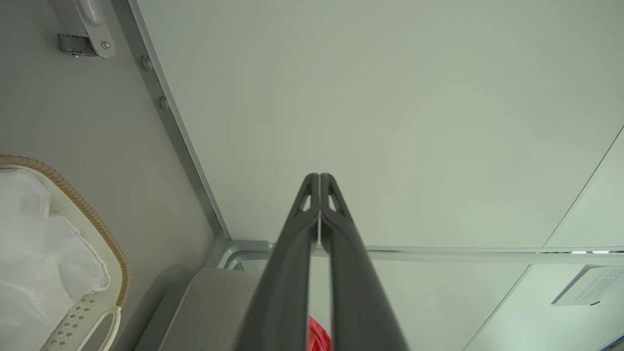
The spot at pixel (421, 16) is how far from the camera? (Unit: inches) 17.7 inches
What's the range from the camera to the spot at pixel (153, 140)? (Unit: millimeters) 645 millimeters
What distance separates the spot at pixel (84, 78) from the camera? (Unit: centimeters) 46.0 centimeters
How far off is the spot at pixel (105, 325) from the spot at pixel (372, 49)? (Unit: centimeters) 69.7 centimeters
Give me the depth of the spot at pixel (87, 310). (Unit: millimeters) 363 millimeters
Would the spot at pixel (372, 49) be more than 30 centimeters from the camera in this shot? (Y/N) Y
